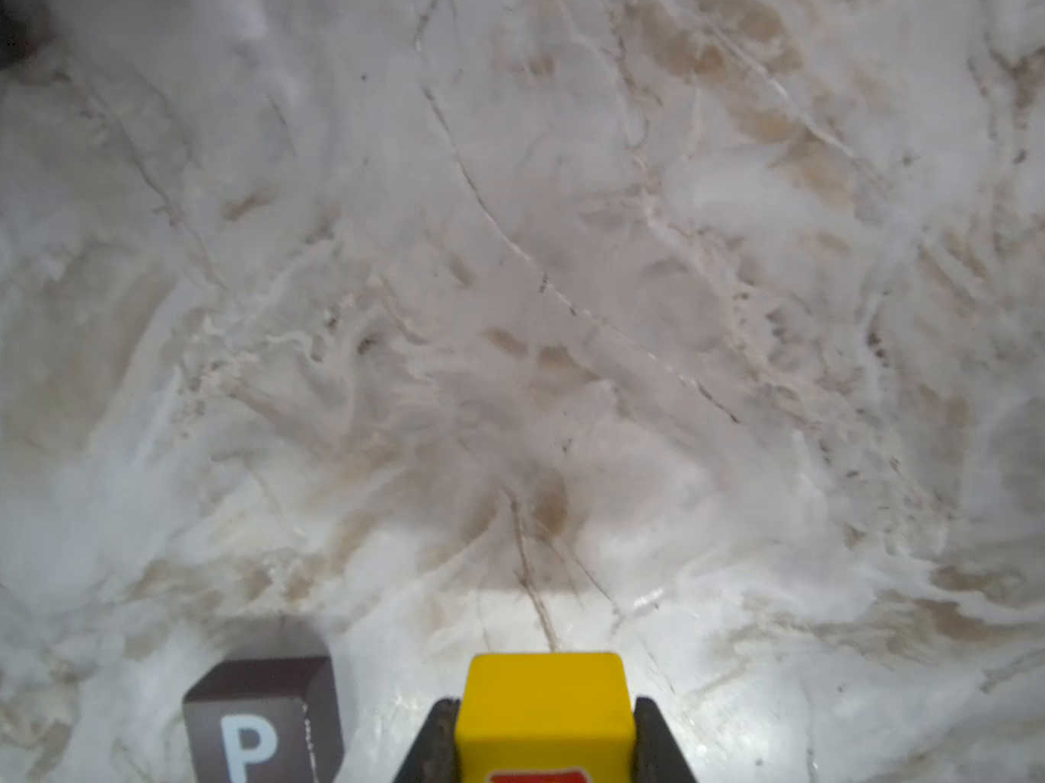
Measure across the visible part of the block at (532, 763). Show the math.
True size ≈ 2.7 cm
Endpoints: (460, 763), (632, 763)
Size in pixels = 632 - 460 = 172 px
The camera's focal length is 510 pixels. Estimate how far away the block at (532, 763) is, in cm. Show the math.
Distance = focal length × true size / size in pixels = 510 × 2.7 / 172 = 8.0 cm
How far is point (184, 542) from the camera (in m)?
0.131
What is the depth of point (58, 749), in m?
0.139
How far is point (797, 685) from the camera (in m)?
0.135
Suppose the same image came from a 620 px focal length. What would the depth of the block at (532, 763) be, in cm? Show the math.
Distance = focal length × true size / size in pixels = 620 × 2.7 / 172 = 9.7 cm
